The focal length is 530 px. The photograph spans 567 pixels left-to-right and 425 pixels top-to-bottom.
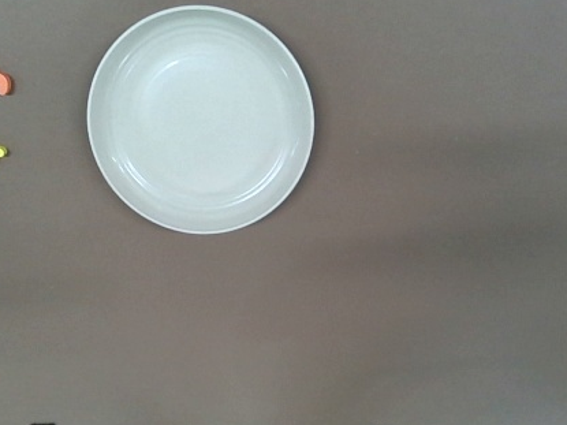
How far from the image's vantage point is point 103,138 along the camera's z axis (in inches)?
18.41

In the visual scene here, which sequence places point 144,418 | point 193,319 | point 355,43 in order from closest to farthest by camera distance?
point 355,43 < point 193,319 < point 144,418

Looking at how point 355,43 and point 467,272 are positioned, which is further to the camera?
point 467,272

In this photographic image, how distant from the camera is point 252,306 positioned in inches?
21.79

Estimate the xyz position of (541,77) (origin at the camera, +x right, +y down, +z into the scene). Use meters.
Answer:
(0.233, -0.122, 0.499)

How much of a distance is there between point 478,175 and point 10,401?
56.1 centimetres

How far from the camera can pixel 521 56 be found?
492mm

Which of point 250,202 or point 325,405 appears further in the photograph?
point 325,405

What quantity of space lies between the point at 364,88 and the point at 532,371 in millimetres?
378

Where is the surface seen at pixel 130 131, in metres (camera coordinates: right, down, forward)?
(-0.141, -0.073, 0.482)

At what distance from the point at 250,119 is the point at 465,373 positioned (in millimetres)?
374

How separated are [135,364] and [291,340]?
174 mm

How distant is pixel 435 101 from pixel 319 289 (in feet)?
0.70

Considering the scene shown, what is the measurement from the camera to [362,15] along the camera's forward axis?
1.543 ft

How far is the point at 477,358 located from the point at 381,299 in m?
0.14

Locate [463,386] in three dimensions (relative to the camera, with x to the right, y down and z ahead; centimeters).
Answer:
(20.6, 20.0, 60.5)

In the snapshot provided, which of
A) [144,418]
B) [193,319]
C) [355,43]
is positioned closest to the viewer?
[355,43]

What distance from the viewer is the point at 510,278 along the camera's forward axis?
0.56 metres

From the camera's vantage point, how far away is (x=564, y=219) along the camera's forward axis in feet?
1.79

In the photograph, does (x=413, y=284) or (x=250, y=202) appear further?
(x=413, y=284)

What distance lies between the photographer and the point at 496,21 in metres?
0.48

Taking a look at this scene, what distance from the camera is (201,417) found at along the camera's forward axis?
1.954ft

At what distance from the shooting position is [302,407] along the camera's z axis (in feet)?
1.97
